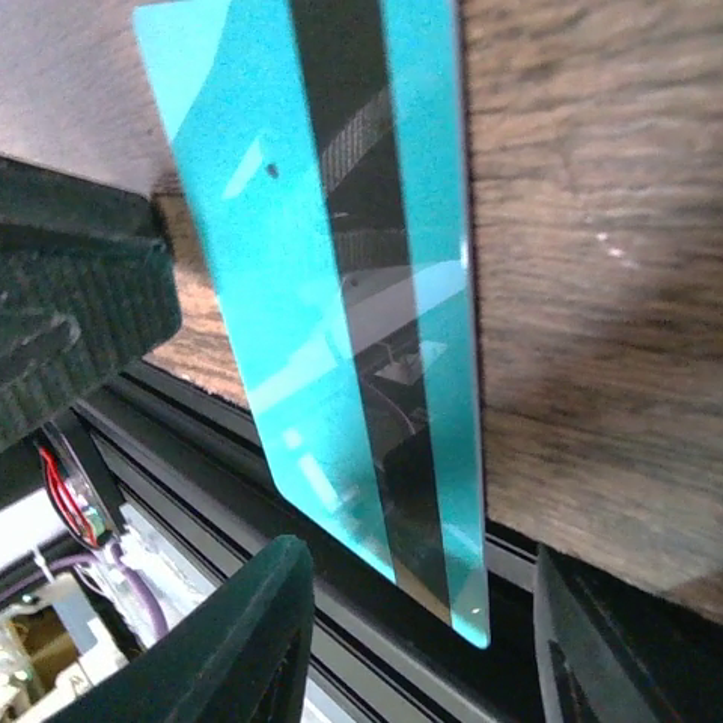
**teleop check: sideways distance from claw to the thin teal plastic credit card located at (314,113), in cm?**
Best guess: 1.2 cm left.

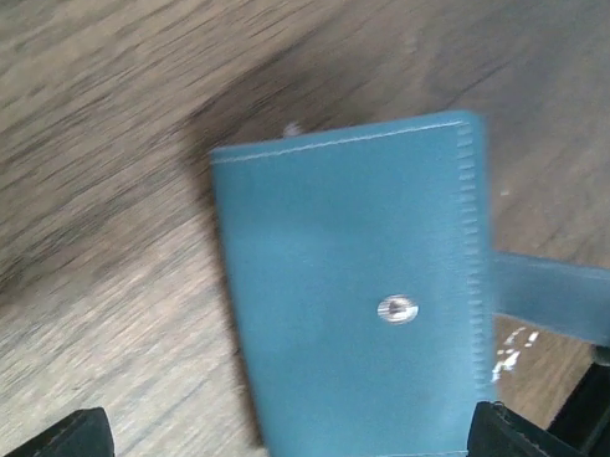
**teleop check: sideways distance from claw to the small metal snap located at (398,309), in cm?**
Best guess: 3.1 cm right.

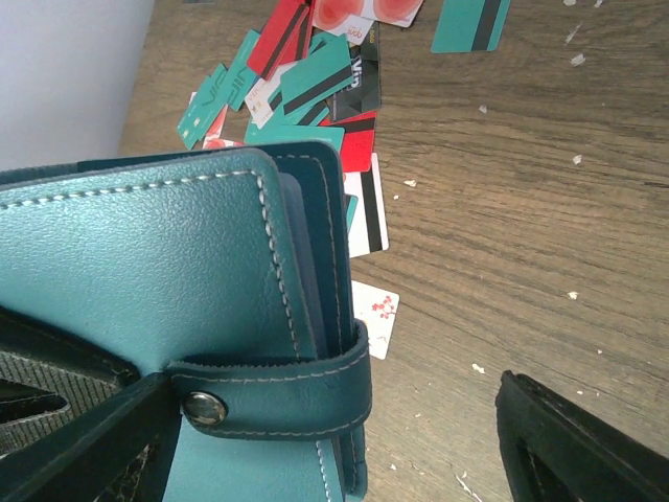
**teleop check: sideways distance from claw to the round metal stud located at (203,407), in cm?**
Best guess: 3.0 cm left.

